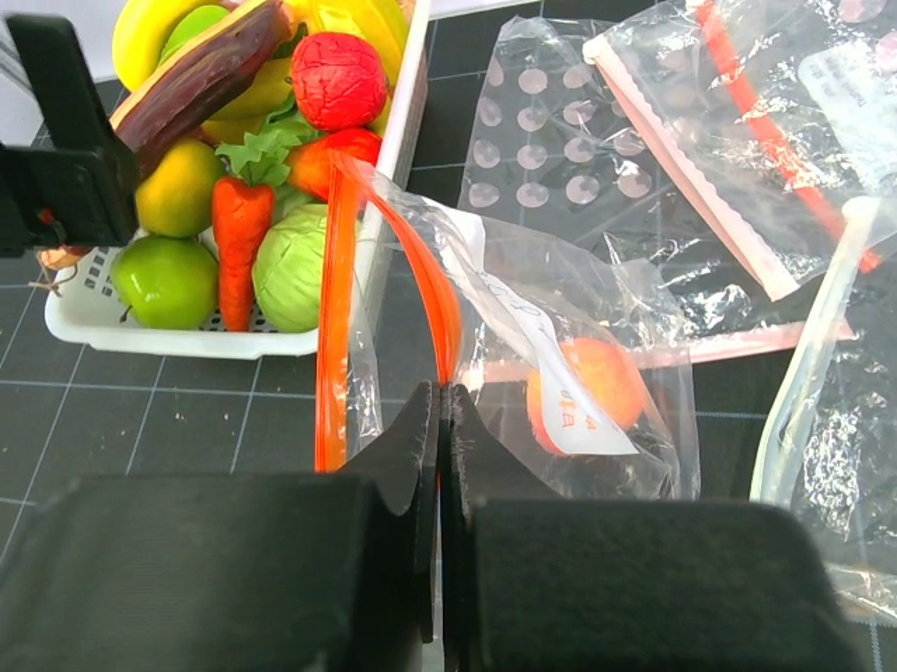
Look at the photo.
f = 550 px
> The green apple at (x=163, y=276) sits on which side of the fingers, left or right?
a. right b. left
b.
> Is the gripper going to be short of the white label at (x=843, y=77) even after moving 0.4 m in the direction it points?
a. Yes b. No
b.
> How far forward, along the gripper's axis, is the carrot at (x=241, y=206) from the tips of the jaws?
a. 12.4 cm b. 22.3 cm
b.
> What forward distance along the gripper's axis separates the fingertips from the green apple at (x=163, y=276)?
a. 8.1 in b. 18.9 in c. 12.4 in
a.
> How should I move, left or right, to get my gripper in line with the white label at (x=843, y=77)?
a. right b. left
a.
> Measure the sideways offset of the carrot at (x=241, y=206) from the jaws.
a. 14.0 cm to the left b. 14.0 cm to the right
a.
